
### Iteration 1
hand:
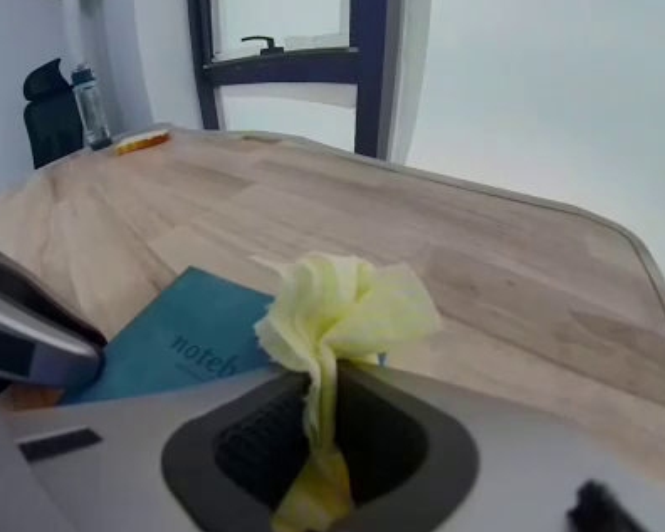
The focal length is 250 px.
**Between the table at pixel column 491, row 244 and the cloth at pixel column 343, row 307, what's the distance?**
About 182mm, straight-line.

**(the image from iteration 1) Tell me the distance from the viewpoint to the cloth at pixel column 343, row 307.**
I'd say 107mm.


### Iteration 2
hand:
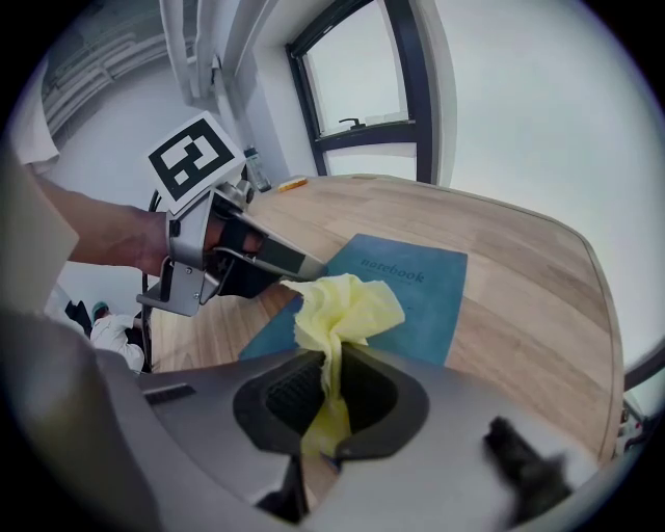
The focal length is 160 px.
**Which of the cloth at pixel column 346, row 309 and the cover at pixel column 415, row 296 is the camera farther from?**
The cover is deeper.

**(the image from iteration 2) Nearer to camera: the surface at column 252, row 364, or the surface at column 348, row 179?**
The surface at column 252, row 364 is closer.

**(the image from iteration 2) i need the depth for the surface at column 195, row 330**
Maybe 166mm.

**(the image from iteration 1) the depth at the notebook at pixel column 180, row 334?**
Somewhere near 131mm.

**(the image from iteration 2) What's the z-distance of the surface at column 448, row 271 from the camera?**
I'd say 136mm.

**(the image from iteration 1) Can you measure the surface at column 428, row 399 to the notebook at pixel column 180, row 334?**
The distance is about 130mm.

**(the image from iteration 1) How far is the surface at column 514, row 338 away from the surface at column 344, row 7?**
Roughly 912mm in a straight line.

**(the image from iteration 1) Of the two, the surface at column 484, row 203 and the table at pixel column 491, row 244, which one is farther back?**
The farther one is the surface at column 484, row 203.

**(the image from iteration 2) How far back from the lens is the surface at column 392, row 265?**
Maybe 165mm.

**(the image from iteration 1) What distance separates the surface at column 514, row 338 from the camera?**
About 142mm.

